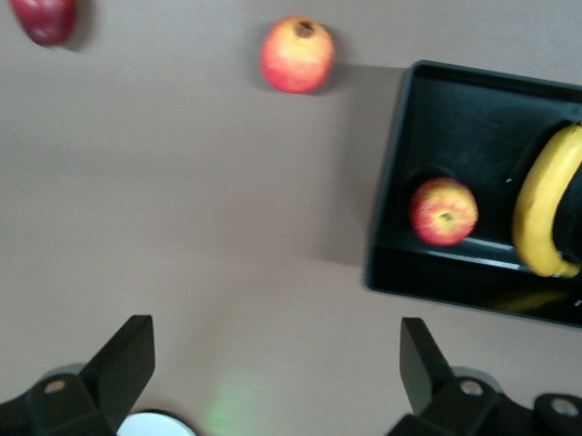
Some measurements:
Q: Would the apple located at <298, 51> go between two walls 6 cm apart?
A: nope
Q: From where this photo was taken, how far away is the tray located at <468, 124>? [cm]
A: about 48.8 cm
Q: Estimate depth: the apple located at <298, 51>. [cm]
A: about 41.2 cm
